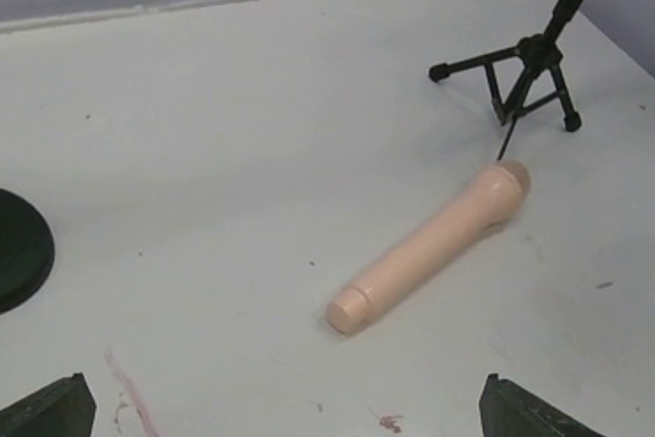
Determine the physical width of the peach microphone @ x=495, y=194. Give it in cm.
3.5
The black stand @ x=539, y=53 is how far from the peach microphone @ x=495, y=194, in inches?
5.9
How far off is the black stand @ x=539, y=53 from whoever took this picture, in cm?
61.4
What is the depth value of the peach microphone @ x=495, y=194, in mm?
569
